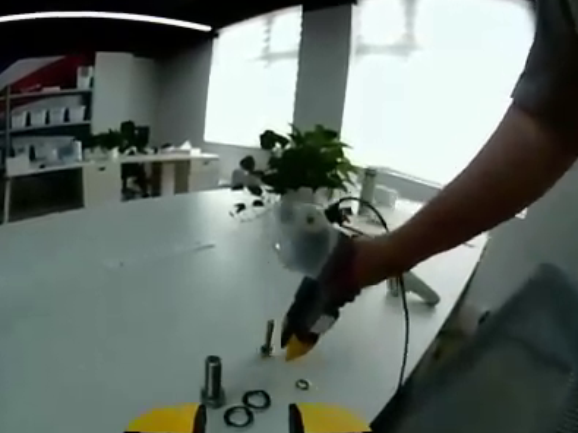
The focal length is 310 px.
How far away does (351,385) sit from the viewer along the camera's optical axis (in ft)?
1.25

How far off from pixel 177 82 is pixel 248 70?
185.5 centimetres

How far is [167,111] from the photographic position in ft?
17.30

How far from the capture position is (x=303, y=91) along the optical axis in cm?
309.3

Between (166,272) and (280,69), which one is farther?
(280,69)

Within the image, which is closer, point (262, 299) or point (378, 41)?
point (262, 299)

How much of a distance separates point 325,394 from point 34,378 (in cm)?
40.0

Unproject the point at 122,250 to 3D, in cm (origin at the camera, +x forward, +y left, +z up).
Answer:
(70.2, 42.0, -7.7)

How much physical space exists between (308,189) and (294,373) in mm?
798

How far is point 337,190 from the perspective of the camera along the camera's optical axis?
1.25 meters

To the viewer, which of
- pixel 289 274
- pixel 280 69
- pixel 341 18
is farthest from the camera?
pixel 280 69

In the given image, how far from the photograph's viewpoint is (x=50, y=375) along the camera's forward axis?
0.28 meters

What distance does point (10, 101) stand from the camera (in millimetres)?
3466

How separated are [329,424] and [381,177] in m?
2.83

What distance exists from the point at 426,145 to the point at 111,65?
543.2 cm

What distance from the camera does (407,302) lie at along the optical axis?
0.65 meters

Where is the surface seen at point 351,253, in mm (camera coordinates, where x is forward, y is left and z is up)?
(353, -73, -41)

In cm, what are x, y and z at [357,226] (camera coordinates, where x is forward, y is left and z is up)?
(122.9, -27.7, -3.3)

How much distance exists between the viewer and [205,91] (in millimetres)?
4526

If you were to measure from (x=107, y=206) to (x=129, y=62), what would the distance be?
5.38m

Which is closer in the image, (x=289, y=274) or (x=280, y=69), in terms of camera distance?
(x=289, y=274)

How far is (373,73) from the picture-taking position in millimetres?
2683

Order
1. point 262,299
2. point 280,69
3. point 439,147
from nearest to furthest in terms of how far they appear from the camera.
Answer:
point 262,299 < point 439,147 < point 280,69
